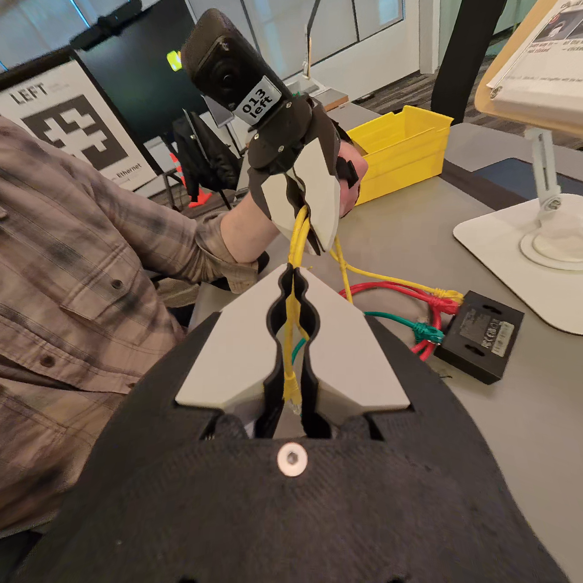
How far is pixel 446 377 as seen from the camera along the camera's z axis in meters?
0.257

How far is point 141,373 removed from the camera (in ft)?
1.107

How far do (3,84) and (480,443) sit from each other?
965 millimetres

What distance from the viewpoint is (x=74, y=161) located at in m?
0.341

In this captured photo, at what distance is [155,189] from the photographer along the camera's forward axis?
14.731 ft

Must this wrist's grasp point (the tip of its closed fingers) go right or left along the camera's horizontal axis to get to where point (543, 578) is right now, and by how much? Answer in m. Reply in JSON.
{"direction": "right", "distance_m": 0.040}

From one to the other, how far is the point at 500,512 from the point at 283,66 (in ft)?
17.704

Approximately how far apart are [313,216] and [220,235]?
0.895 feet

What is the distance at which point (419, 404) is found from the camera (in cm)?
6.4

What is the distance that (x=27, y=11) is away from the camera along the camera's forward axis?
325.2cm

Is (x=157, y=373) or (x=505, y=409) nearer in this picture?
(x=157, y=373)

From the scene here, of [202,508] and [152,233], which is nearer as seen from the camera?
[202,508]

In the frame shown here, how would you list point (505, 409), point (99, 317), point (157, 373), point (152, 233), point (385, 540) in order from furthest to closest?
1. point (152, 233)
2. point (99, 317)
3. point (505, 409)
4. point (157, 373)
5. point (385, 540)

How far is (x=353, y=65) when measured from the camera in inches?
157.86

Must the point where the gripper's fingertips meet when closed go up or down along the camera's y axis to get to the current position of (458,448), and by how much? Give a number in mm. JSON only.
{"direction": "down", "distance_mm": 50}

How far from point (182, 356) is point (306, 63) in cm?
261.5

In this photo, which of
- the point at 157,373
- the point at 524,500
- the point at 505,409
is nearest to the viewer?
the point at 157,373

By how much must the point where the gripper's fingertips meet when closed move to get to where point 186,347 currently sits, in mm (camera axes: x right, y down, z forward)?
(-35, 33, -72)

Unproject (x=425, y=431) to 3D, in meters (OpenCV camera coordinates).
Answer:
(0.032, 0.034, 0.058)

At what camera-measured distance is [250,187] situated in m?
0.238

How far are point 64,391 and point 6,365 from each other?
5.6 centimetres

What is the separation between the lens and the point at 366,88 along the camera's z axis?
422.9 cm

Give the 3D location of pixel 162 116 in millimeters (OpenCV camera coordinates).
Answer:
(-1666, -2254, 3154)

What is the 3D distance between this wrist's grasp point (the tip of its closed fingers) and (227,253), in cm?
29.8

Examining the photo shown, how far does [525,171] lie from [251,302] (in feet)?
1.932

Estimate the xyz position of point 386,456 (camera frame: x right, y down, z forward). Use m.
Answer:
(0.019, 0.034, 0.050)

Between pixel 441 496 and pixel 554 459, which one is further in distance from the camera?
pixel 554 459
